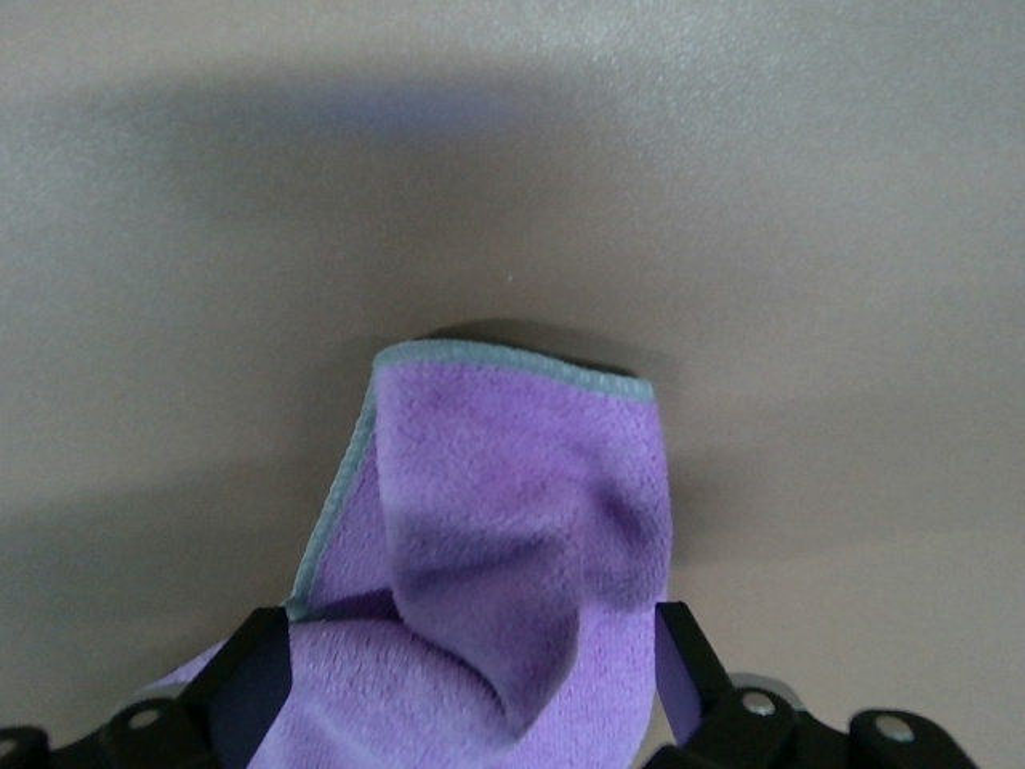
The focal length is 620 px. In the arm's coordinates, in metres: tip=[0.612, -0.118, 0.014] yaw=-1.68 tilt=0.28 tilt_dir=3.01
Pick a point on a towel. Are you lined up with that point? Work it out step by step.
Towel: at (482, 575)
Where the gripper would land: (475, 612)
Gap right in the image ≈ 0.002 m
Gap up in the image ≈ 0.014 m
Image right, in the arm's axes = (cos(yaw), sin(yaw)) = (cos(-1.68), sin(-1.68)) = (-0.109, -0.994)
Image up, in the arm's axes = (-sin(yaw), cos(yaw)) = (0.994, -0.109)
Move = gap right × image right + gap up × image up = 0.002 × (-0.109, -0.994) + 0.014 × (0.994, -0.109) = (0.014, -0.004) m
Goal = tip + move = (0.612, -0.118) + (0.014, -0.004) = (0.626, -0.122) m
Distance to move = √(0.014² + (-0.004)²) = 0.015 m
Lined up (within 0.02 m)? 0.015 < 0.02, so yes
